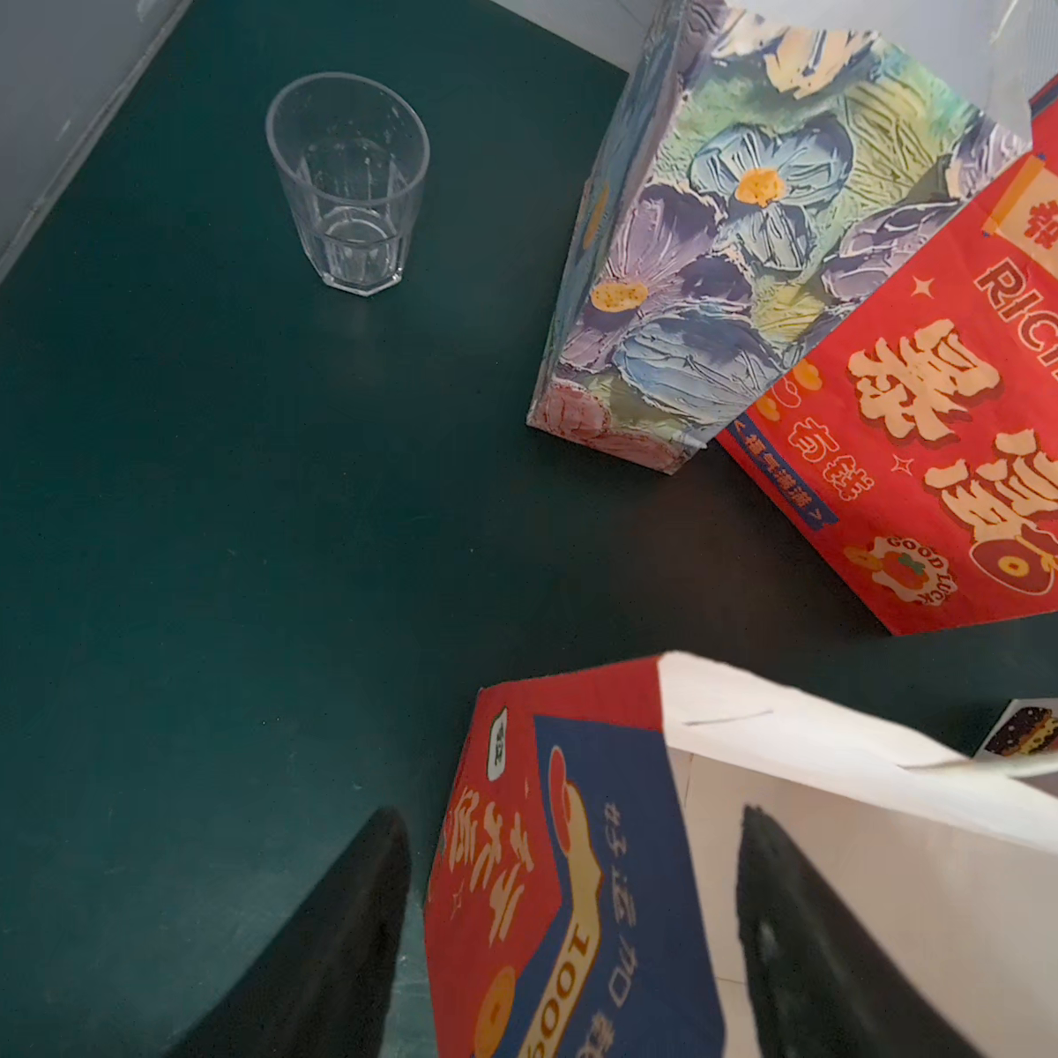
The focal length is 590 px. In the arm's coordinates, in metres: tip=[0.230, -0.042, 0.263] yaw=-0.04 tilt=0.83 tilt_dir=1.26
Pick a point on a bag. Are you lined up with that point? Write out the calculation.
Bag: at (801, 141)
Where the gripper would land if it went straight down: (446, 759)
Gap right in the image ~ 0.082 m
Gap up in the image ~ 0.182 m
Image right, in the arm's axes = (cos(yaw), sin(yaw)) = (cos(-0.04), sin(-0.04)) = (0.999, -0.040)
Image up, in the arm's axes = (-sin(yaw), cos(yaw)) = (0.040, 0.999)
Move = gap right * image right + gap up * image up = 0.082 * (0.999, -0.040) + 0.182 * (0.040, 0.999) = (0.089, 0.179) m
New position = tip + move = (0.230, -0.042) + (0.089, 0.179) = (0.319, 0.137) m
Length of the move = sqrt(0.089**2 + 0.179**2) = 0.200 m
Lined up (within 0.02 m)? 0.200 >= 0.02, so no
